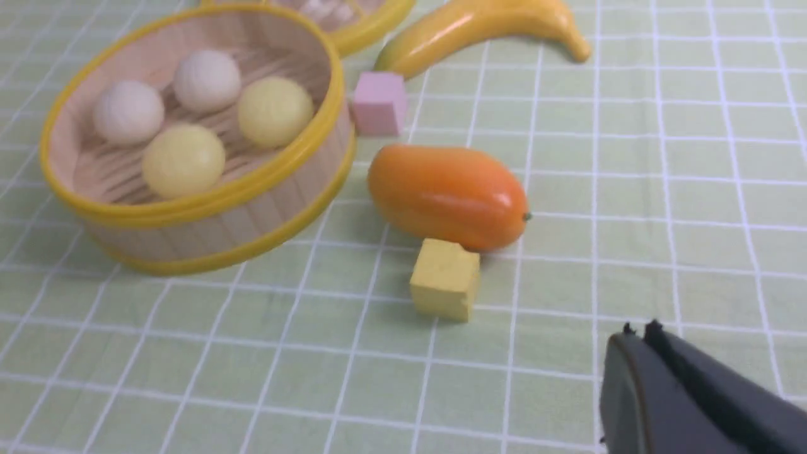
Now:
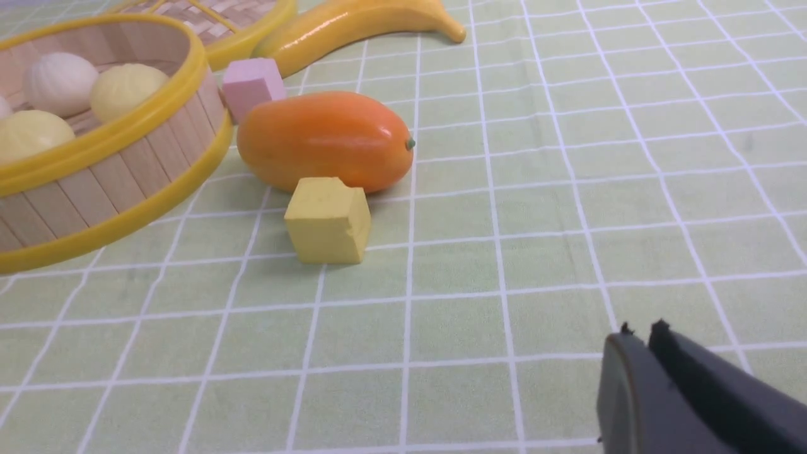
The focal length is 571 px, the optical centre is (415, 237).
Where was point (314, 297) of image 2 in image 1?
[426, 352]
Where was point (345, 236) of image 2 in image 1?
[460, 303]
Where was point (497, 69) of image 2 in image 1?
[614, 107]
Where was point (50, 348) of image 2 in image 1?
[209, 359]
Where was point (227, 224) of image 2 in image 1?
[350, 256]
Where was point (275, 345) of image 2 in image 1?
[394, 394]
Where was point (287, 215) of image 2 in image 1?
[413, 280]
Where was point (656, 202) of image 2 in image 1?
[754, 306]
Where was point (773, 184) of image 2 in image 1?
out of view
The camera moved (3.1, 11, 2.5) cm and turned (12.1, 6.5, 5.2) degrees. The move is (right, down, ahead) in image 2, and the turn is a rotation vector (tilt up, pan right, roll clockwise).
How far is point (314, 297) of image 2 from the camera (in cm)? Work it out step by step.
Match in image 1: (426, 352)
Lens distortion: small
With the camera's turn undone = (426, 352) rotated by (-12.1, -6.5, -5.2) degrees = (376, 487)
Disparity in y = 487 − 297 = 190 px
Pixels from centre = 487 − 237 = 250 px
Depth = (focal length × move down − pixels from centre × move ahead) / disparity = (571 × 11 − 250 × 2.5) / 190 = (6281 − 625) / 190 = 5656 / 190 = 29.8 cm
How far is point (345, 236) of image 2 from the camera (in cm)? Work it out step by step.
Match in image 1: (460, 303)
Lens distortion: small
With the camera's turn undone = (460, 303) rotated by (-12.1, -6.5, -5.2) degrees = (407, 428)
Disparity in y = 428 − 236 = 192 px
Pixels from centre = 428 − 237 = 191 px
Depth = (focal length × move down − pixels from centre × move ahead) / disparity = (571 × 11 − 191 × 2.5) / 192 = (6281 − 477.5) / 192 = 5803.5 / 192 = 30.2 cm
